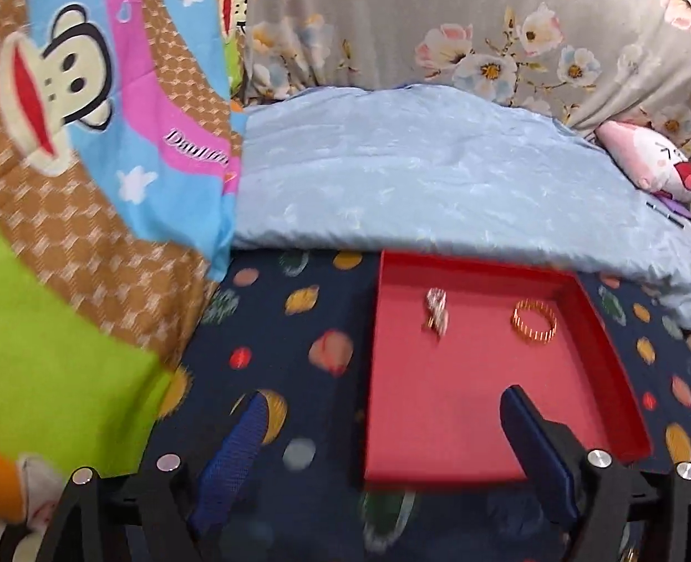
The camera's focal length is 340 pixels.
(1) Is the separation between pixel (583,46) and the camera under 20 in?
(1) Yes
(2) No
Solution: 2
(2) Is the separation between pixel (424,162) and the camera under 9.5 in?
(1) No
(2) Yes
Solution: 1
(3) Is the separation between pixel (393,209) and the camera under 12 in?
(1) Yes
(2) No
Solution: 2
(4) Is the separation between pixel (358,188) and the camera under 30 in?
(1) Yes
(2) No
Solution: 1
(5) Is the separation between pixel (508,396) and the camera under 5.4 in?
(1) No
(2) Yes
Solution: 2
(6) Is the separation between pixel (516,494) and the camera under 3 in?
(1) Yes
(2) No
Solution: 2
